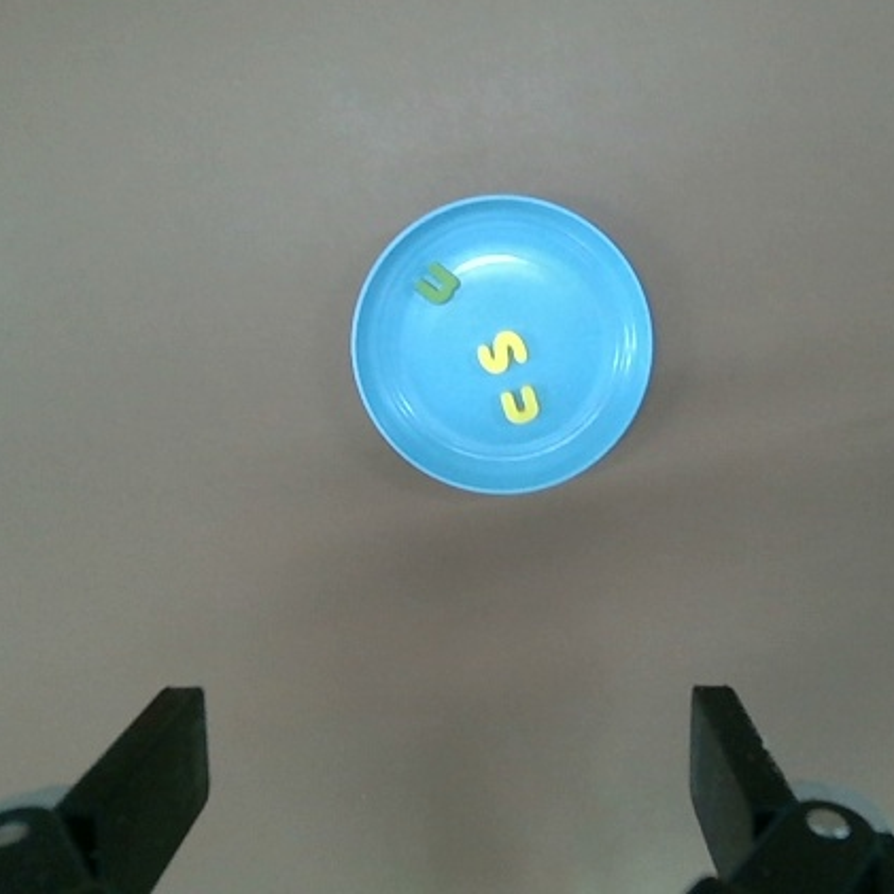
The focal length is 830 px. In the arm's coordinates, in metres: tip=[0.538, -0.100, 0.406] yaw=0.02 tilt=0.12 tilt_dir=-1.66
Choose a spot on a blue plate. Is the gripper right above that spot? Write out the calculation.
Blue plate: pixel (504, 325)
Spot straight below the gripper: (495, 362)
Gap right in the image: about 0.006 m
Gap up in the image: about 0.024 m
Image right, in the arm's axes = (cos(yaw), sin(yaw)) = (cos(0.02), sin(0.02)) = (1.000, 0.020)
Image up, in the arm's axes = (-sin(yaw), cos(yaw)) = (-0.020, 1.000)
Move = gap right * image right + gap up * image up = 0.006 * (1.000, 0.020) + 0.024 * (-0.020, 1.000) = (0.006, 0.024) m
New position = tip + move = (0.538, -0.100) + (0.006, 0.024) = (0.544, -0.076) m
Length of the move = sqrt(0.006^2 + 0.024^2) = 0.025 m
Lined up (within 0.02 m)? 0.025 >= 0.02, so no
